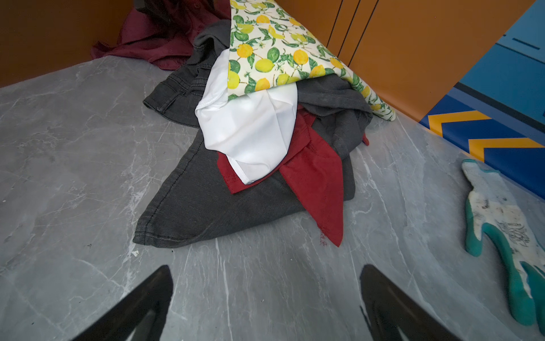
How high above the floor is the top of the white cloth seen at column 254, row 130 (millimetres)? approx. 91 mm
